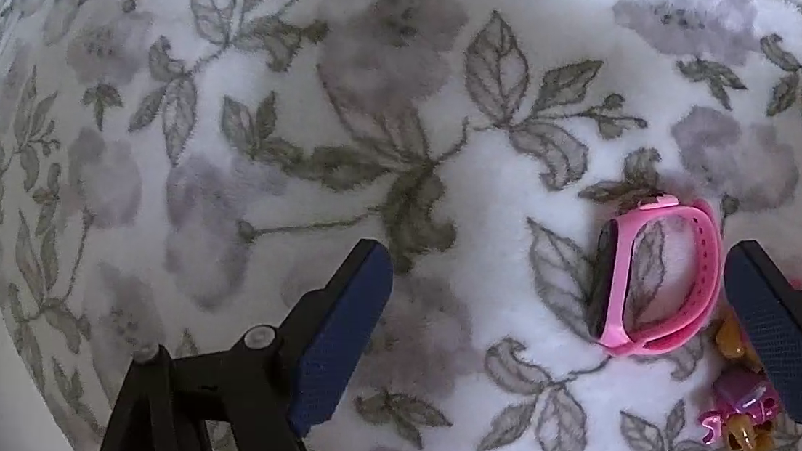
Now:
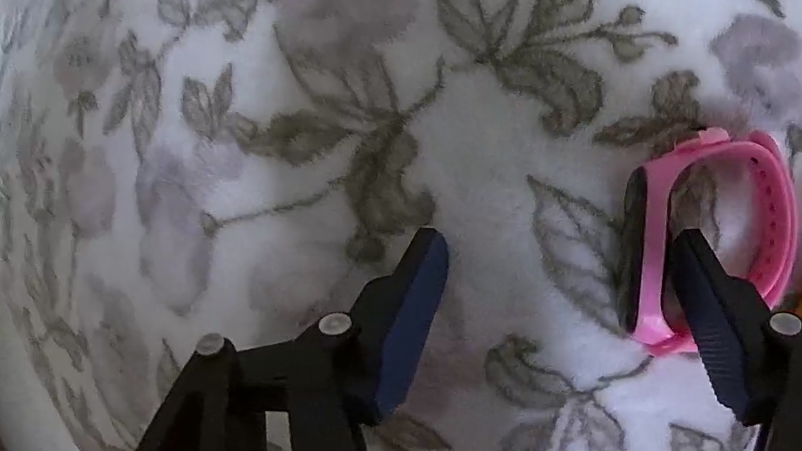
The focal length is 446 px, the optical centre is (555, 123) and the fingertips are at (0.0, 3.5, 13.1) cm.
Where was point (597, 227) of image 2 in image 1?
[576, 260]
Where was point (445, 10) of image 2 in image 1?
[472, 79]
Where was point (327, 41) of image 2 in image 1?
[368, 88]
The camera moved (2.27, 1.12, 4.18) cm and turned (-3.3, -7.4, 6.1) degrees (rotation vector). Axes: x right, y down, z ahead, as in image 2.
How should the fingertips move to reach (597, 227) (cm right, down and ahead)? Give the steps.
In image 1: (576, 260)
Lens distortion: small
Corrected for the turn = (576, 260) rotated by (3.3, 7.4, -6.1) degrees = (647, 228)
Disparity in x = 647 - 597 = 50 px
Pixels from centre = 647 - 555 = 92 px
Depth = (focal length * move right - pixels from centre * move ahead) / disparity = (446 * 2.27 - 92 * 4.18) / 50 = (1012.42 - 384.56) / 50 = 627.86 / 50 = 12.6 cm
Right of the camera = (x - centre x) * depth / focal length = (597 - 555) * 12.6 / 446 = 1.2 cm
Down from the camera = (y - centre y) * depth / focal length = (227 - 123) * 12.6 / 446 = 2.9 cm
From the fingertips = (right, down, depth) - fingertips = (1.2, 2.9, 12.6) - (0.0, 3.5, 13.1) = (1.2, -0.6, -0.5) cm
If I closed now, would that point be between the fingertips? yes
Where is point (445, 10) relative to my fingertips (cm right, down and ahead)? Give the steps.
In image 1: (472, 79)
Lens distortion: small
Corrected for the turn = (472, 79) rotated by (3.3, 7.4, -6.1) degrees = (525, 60)
Disparity in x = 525 - 445 = 80 px
Pixels from centre = 525 - 555 = -30 px
Depth = (focal length * move right - pixels from centre * move ahead) / disparity = (446 * 2.27 - (-30) * 4.18) / 80 = (1012.42 - (-125.4)) / 80 = 1137.82 / 80 = 14.2 cm
Right of the camera = (x - centre x) * depth / focal length = (445 - 555) * 14.2 / 446 = -3.5 cm
Down from the camera = (y - centre y) * depth / focal length = (10 - 123) * 14.2 / 446 = -3.6 cm
From the fingertips = (right, down, depth) - fingertips = (-3.5, -3.6, 14.2) - (0.0, 3.5, 13.1) = (-3.5, -7.1, 1.1) cm
If I closed now, would that point be between the fingertips? no
